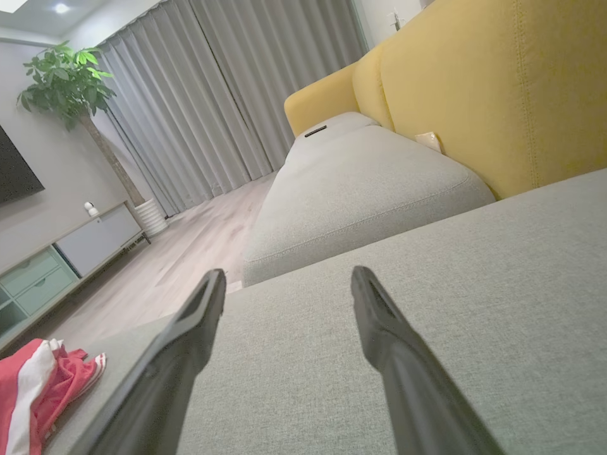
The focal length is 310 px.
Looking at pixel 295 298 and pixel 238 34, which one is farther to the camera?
pixel 238 34

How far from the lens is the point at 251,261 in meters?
0.703

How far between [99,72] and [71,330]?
258.8 cm

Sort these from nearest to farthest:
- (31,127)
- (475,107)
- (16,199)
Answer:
(475,107) → (16,199) → (31,127)

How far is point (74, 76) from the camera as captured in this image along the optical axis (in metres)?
2.829

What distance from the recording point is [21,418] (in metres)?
0.312

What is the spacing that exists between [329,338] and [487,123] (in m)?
0.539

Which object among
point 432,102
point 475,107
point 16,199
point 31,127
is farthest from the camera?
point 31,127

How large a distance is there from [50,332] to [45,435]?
214.4cm

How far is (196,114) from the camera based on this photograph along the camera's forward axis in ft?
12.206

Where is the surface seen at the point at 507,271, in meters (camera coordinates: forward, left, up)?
(0.290, -0.185, -0.040)

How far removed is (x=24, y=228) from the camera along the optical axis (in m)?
2.275

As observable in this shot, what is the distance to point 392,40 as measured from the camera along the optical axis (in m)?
1.277

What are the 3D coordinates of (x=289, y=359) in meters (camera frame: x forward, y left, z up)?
(0.289, 0.014, -0.126)

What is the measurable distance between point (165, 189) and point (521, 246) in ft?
14.018

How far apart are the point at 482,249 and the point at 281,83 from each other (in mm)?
3668

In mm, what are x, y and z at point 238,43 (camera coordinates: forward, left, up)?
(3461, 709, 1983)

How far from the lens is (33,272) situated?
1.914m

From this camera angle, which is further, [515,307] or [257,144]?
[257,144]

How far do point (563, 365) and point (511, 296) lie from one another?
0.073 meters

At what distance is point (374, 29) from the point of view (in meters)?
2.784

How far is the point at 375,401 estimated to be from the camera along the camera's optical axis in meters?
0.220
